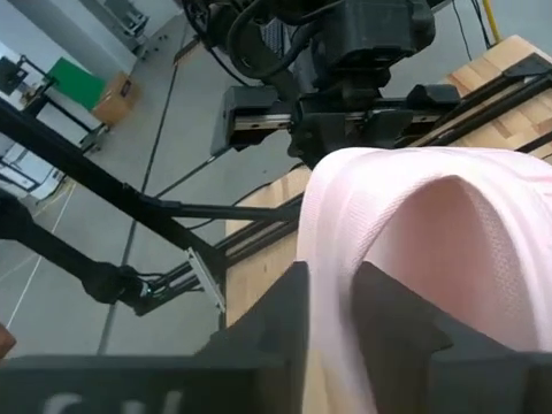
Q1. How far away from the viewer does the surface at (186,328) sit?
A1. 212.2 cm

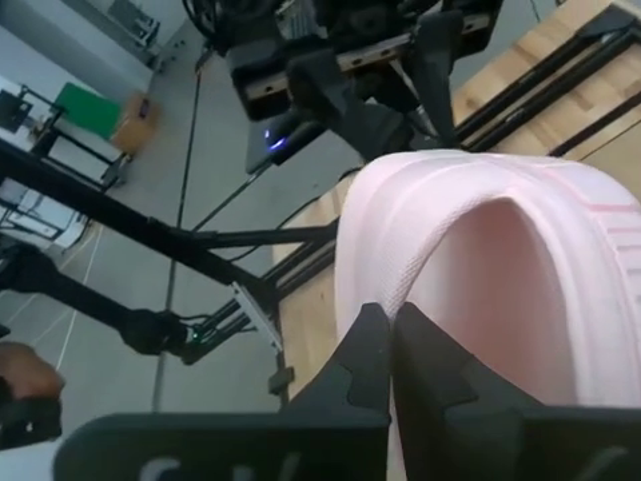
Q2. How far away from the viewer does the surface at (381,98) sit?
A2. 31.5 cm

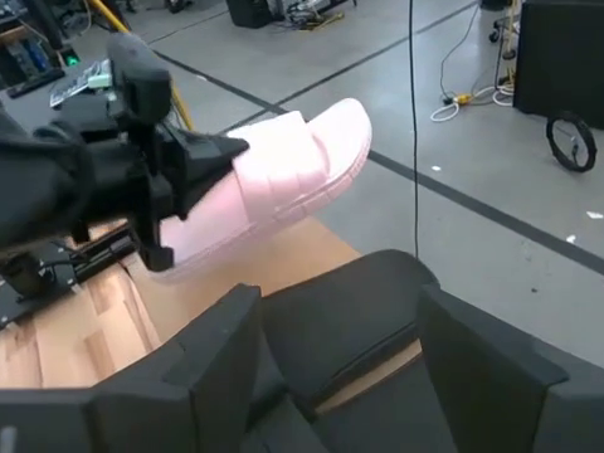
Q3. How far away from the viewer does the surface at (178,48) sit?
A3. 484.2 cm

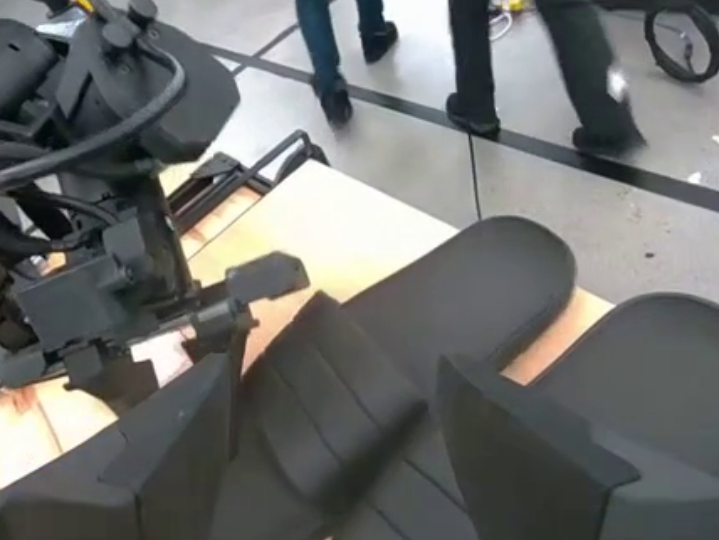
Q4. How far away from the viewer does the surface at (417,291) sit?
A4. 34.6 cm

